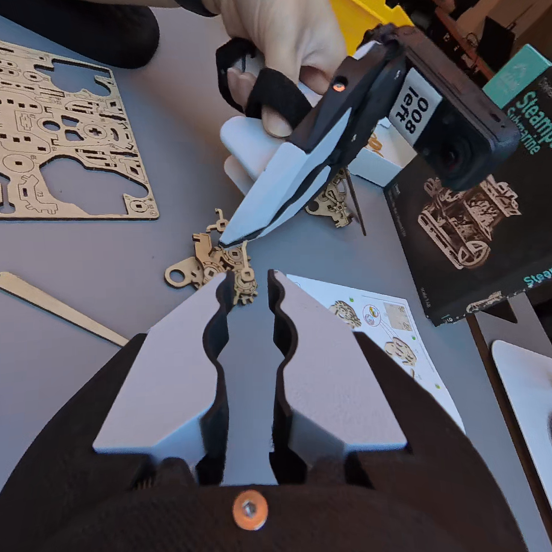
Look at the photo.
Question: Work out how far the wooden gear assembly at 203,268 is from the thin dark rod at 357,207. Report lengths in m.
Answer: Around 0.158 m.

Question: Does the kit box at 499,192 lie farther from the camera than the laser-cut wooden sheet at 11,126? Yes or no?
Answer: Yes.

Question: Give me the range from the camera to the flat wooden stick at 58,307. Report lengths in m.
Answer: Around 0.148 m.

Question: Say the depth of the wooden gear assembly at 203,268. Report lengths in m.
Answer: Around 0.197 m.

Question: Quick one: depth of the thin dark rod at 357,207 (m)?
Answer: Around 0.284 m.

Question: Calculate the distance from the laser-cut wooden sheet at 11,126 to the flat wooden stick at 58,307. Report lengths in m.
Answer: Around 0.135 m.

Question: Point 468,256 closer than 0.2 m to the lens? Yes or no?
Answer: No.

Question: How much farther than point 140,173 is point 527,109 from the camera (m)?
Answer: Around 0.058 m.

